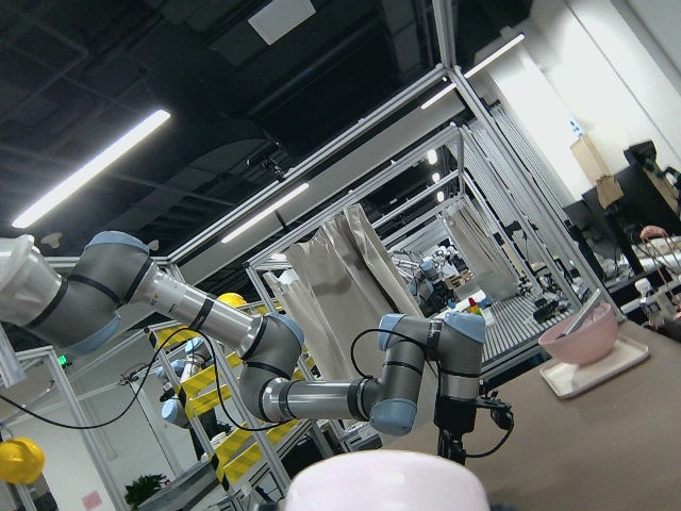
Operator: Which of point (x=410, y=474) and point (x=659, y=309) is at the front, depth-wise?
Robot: Point (x=410, y=474)
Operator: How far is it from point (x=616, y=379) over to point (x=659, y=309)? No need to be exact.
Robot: 0.25 m
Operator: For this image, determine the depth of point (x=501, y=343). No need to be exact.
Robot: 2.24 m
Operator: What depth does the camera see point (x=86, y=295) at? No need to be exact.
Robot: 0.96 m
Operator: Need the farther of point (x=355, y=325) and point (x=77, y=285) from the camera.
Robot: Point (x=355, y=325)
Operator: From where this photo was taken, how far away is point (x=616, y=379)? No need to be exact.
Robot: 1.06 m
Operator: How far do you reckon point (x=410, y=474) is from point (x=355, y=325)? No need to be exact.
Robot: 2.10 m
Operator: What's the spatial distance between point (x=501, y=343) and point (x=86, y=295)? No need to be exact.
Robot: 1.80 m
